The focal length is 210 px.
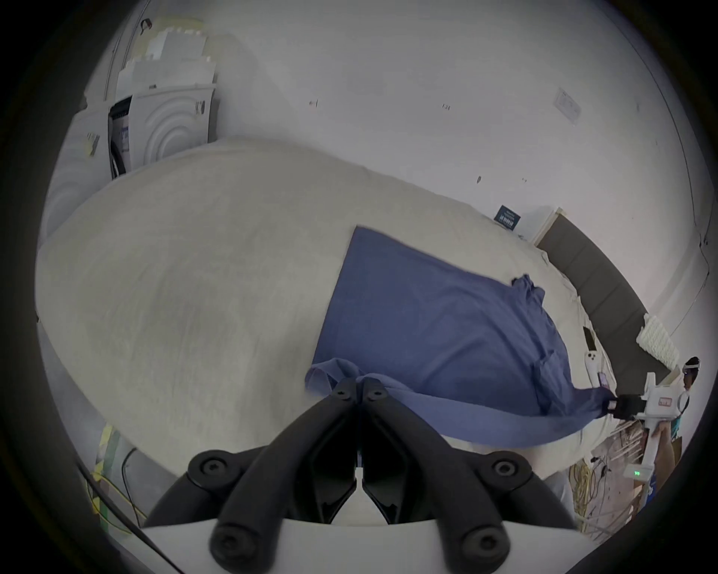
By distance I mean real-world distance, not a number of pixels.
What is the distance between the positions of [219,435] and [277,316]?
16.1 centimetres

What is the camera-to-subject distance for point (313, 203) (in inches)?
19.02

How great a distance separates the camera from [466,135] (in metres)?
0.819

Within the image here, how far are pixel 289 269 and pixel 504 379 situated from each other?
0.406m

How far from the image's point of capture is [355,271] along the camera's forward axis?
0.357 metres

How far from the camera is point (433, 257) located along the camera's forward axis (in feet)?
1.551

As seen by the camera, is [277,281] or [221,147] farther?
[221,147]

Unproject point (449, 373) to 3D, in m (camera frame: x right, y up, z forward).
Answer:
(0.130, -0.124, 0.274)

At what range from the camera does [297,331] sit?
25.3 centimetres

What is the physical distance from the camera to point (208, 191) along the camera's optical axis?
402 mm

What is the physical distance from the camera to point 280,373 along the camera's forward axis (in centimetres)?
21.1

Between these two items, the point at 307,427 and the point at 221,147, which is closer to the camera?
the point at 307,427

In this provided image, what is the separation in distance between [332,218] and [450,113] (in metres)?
0.932

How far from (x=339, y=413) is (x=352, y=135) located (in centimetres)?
118.5

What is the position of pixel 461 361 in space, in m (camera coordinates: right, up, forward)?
(0.158, -0.115, 0.293)

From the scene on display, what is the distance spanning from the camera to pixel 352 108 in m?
0.813

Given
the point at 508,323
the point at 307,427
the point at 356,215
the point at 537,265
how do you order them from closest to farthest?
the point at 307,427, the point at 508,323, the point at 356,215, the point at 537,265

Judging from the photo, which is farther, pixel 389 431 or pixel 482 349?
pixel 482 349

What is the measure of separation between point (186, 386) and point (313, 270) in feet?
0.803

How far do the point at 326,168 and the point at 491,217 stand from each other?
1008mm

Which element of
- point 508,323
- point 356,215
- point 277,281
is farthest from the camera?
point 356,215

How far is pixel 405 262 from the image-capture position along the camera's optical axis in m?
0.421

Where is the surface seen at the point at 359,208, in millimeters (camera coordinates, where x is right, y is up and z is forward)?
(0, 209, 536)
